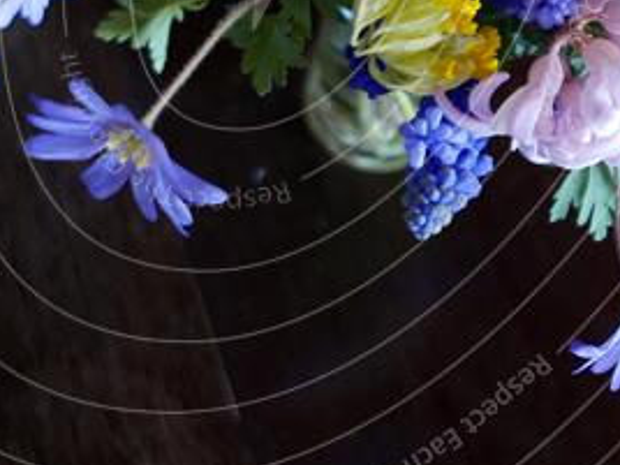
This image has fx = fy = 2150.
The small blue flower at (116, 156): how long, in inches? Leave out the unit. 1.6
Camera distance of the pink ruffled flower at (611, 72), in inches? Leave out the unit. 15.2
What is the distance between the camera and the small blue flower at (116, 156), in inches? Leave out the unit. 16.8
